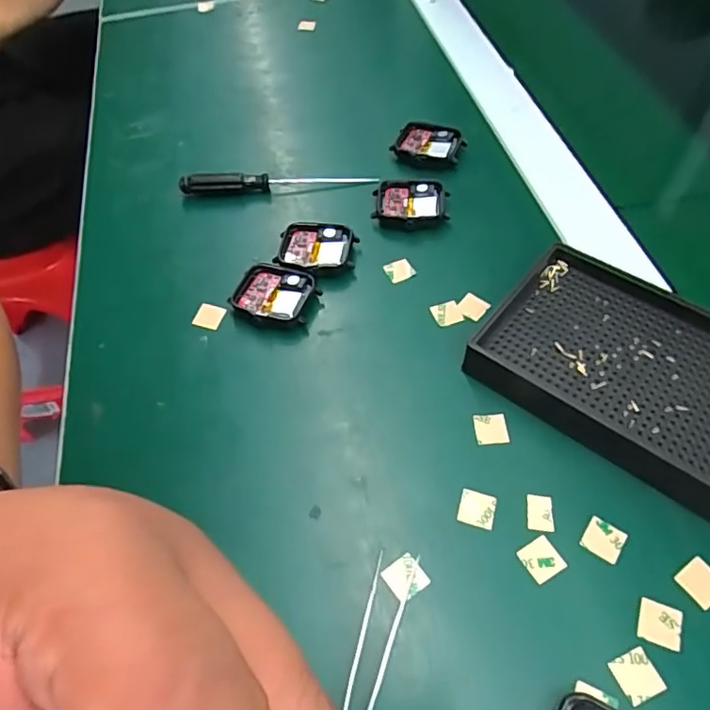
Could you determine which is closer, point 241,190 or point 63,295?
point 241,190

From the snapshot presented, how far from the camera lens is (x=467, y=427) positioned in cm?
27.4

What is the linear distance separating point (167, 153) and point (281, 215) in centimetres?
11.2

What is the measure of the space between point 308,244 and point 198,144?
6.12 inches

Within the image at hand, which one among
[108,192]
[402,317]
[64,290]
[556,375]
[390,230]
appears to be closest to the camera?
[556,375]

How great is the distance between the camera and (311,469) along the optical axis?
266mm

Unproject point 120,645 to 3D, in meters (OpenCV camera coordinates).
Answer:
(-0.036, 0.045, 0.085)

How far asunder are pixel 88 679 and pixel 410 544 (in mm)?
176

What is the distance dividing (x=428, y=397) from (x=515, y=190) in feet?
0.588

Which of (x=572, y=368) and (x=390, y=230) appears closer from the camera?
(x=572, y=368)

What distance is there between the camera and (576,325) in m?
0.287

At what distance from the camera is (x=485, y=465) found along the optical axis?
0.262 metres

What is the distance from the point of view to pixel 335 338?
1.020 feet

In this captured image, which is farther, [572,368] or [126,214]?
[126,214]

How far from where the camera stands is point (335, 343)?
1.017ft

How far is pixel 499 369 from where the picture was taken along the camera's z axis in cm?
26.9

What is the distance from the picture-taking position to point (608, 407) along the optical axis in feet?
0.857

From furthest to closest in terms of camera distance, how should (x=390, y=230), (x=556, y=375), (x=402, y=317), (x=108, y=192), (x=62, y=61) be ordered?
(x=62, y=61), (x=108, y=192), (x=390, y=230), (x=402, y=317), (x=556, y=375)

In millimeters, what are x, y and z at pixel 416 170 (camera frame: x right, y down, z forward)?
(42, -125, 377)

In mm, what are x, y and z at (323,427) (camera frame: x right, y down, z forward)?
(-16, 36, 279)

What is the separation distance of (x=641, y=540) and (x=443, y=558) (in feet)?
0.280

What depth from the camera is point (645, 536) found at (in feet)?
0.782
